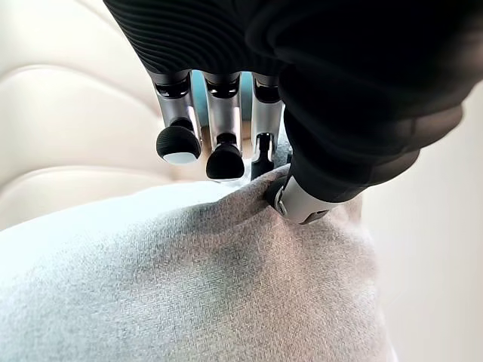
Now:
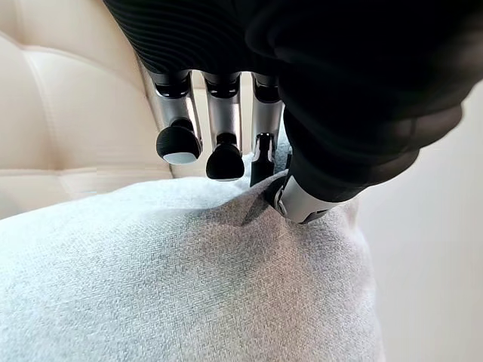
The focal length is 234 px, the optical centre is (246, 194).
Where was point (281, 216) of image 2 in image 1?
moved
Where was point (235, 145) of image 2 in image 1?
on the gripper
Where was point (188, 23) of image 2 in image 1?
on the gripper
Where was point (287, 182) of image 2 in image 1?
on the gripper
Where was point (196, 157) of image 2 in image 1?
on the gripper
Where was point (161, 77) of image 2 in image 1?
on the gripper
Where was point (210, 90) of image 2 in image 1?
on the gripper
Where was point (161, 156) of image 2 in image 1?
on the gripper
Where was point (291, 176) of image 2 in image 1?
on the gripper
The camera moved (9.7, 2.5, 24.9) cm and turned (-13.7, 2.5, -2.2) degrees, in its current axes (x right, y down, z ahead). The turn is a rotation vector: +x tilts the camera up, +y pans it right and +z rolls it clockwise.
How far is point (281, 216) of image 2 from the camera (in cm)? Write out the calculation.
In image 1: it moved, so can't triangulate
Estimated depth ≈ 11.7 cm
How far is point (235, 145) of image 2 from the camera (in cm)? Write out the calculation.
In image 1: it moves with the camera, so can't triangulate
Estimated depth ≈ 14.2 cm
